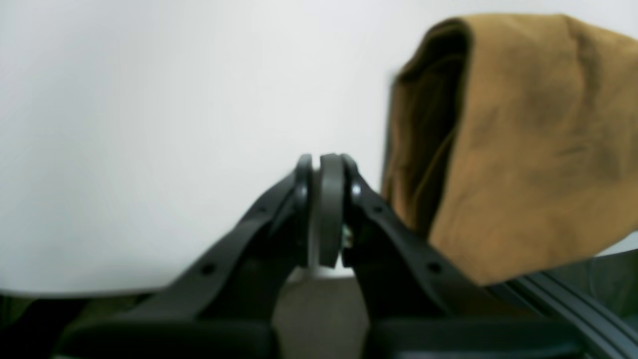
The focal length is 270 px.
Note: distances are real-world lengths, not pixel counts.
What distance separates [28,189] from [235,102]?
96 millimetres

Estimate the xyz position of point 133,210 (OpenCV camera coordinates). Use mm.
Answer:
(-90, 13, 127)

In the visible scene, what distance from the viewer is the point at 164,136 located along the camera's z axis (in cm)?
11.7

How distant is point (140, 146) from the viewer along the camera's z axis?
0.381ft

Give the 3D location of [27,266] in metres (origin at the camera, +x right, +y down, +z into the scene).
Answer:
(-0.140, 0.040, 0.125)

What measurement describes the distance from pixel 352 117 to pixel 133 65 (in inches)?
3.64

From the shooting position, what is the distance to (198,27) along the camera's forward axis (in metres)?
0.104

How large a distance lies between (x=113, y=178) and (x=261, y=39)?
8.8 centimetres

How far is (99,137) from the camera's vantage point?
0.112 m

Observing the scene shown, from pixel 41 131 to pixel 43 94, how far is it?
0.050ft

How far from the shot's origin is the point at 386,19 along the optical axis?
0.379ft

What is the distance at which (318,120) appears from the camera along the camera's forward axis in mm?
126

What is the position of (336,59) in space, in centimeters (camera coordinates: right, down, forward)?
(0.5, -5.3, 11.8)

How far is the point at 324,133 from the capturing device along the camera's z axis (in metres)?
0.128

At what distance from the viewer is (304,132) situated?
4.99 inches

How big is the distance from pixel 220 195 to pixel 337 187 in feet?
0.210

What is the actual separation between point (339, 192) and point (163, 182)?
0.273 feet

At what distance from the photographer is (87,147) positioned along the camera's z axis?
0.113m
